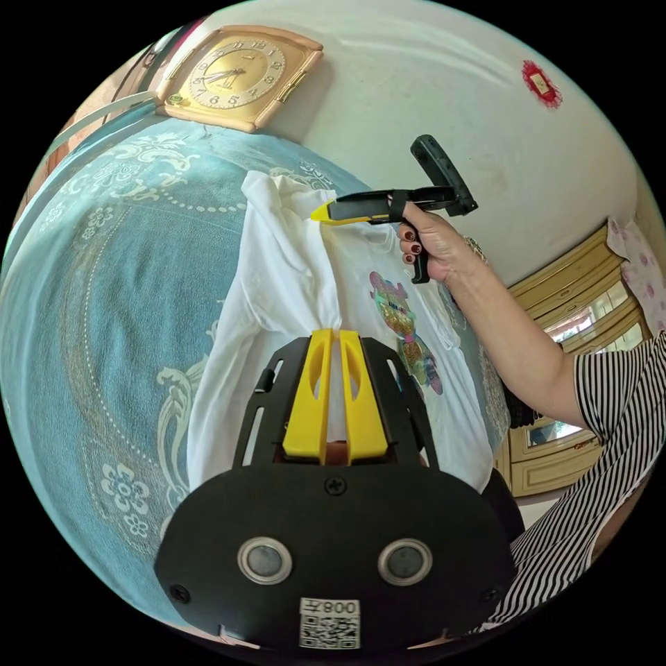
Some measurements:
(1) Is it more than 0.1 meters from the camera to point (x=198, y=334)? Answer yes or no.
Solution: Yes
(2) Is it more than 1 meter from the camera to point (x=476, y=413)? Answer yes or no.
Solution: No
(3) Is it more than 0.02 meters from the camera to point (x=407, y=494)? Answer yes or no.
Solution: Yes
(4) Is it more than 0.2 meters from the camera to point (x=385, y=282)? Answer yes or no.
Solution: Yes
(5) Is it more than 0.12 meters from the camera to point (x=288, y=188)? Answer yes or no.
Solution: Yes
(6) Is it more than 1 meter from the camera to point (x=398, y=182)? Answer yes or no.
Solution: No
